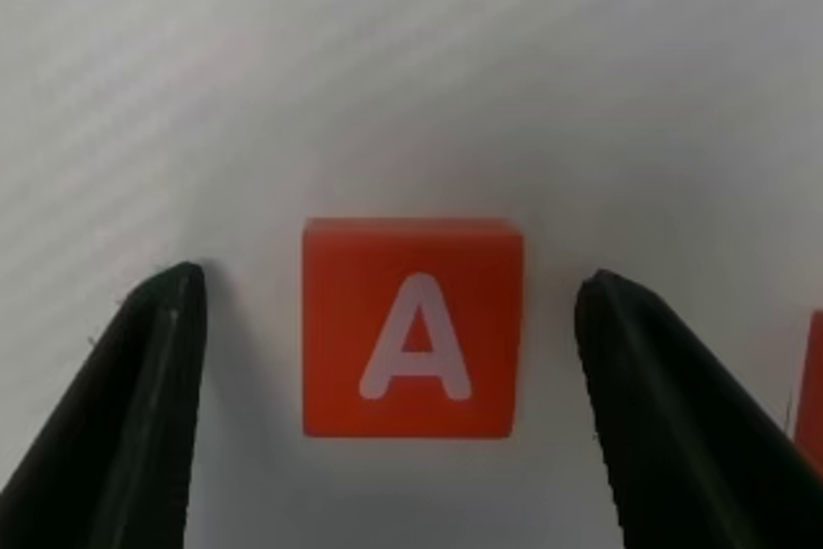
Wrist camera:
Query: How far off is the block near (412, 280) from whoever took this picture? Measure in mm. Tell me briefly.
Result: Relative to the camera, the block near (412, 280) sits at a depth of 111 millimetres.
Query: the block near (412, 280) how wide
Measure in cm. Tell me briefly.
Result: The true width of the block near (412, 280) is 2.9 centimetres.
